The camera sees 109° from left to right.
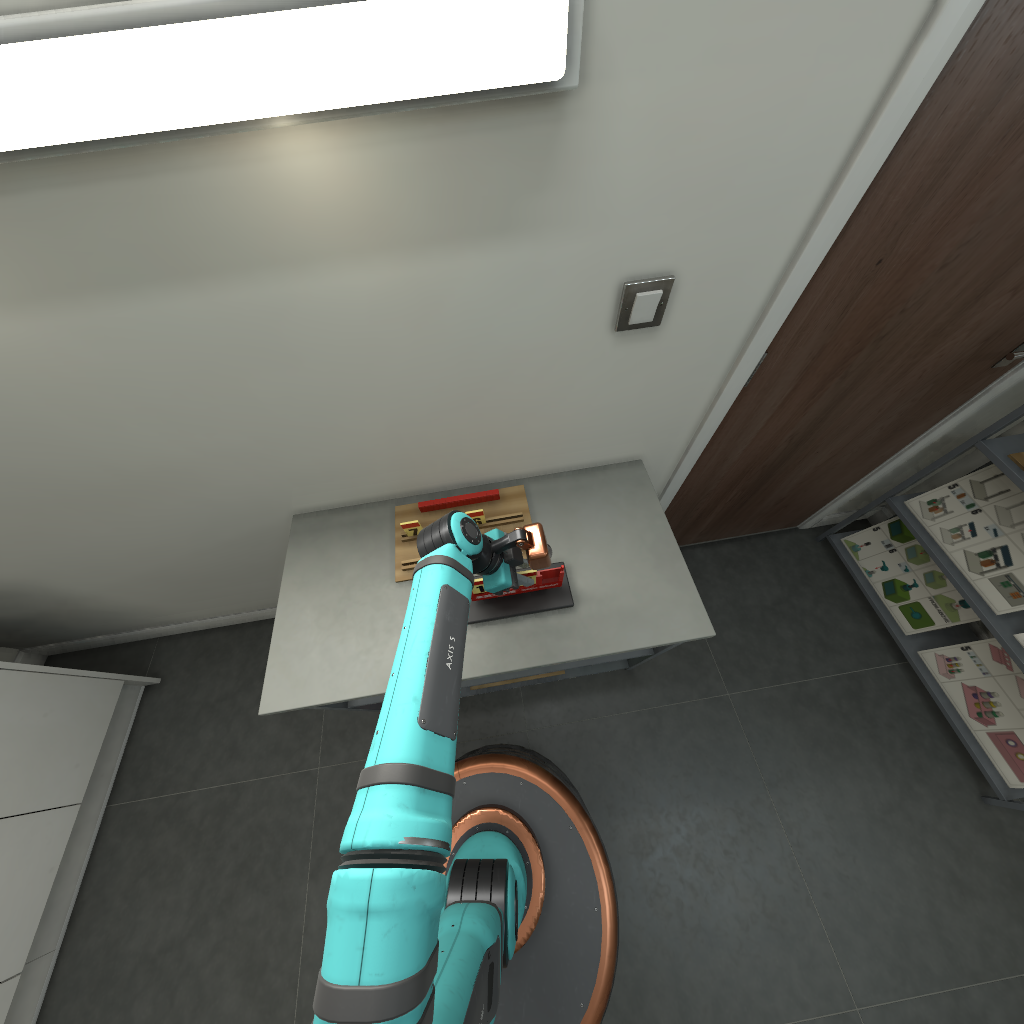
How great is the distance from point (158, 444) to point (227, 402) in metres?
0.208

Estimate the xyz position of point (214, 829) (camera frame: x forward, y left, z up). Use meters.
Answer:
(1.291, 1.065, -1.136)

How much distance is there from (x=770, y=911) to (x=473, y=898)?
111.2 centimetres

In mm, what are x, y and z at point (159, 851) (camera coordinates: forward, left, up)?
(1269, 1240, -1195)

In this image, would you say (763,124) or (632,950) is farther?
(632,950)

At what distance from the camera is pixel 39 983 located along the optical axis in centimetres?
110.6

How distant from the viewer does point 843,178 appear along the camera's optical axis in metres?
0.510

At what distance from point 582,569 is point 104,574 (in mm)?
1480

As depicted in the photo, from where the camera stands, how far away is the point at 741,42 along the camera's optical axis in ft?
1.290

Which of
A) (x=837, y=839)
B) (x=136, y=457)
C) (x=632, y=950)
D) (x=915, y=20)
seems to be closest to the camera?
(x=915, y=20)

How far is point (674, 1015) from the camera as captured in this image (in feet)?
3.360

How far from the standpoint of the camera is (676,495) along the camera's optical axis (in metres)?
1.276

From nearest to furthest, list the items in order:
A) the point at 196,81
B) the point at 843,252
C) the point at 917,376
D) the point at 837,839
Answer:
the point at 196,81 → the point at 843,252 → the point at 917,376 → the point at 837,839

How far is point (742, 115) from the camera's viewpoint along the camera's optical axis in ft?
1.457

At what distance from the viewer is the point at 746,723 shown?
53.52 inches

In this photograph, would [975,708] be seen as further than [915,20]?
Yes

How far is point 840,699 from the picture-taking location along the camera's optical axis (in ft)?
4.531

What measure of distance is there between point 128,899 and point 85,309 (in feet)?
6.116

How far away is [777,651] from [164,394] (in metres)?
2.054

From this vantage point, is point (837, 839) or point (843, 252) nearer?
point (843, 252)

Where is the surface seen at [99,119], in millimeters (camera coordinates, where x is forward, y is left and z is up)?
(336, 385, 366)

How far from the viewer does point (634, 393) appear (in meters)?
0.818

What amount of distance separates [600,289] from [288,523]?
3.287ft
